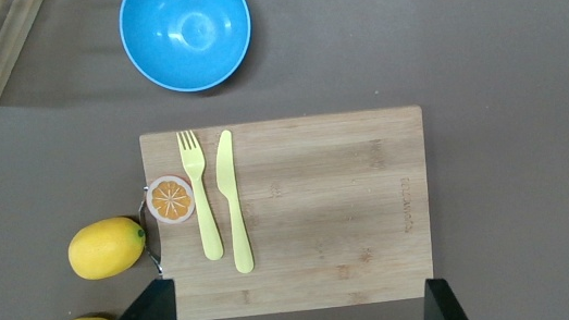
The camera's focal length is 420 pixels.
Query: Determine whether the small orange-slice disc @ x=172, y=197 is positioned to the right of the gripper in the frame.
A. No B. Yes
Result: A
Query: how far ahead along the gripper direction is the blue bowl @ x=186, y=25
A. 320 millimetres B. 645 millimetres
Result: A
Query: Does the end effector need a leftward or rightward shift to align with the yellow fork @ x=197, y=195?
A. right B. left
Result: B
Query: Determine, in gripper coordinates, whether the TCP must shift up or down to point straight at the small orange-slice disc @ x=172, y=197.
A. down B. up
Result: A
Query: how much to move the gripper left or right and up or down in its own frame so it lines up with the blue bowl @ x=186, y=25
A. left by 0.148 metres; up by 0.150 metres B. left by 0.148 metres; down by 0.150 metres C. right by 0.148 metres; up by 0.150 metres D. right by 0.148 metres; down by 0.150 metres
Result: A
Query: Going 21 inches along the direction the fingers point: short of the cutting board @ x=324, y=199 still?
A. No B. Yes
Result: A
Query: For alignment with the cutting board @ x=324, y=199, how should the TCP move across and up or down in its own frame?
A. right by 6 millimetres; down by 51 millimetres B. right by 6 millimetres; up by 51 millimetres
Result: A
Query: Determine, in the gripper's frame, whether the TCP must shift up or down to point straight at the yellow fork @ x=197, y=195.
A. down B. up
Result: A
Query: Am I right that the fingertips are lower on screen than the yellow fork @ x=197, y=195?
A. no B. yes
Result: B
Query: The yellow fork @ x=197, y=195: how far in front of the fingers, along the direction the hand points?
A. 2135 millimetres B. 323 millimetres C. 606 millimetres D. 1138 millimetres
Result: B
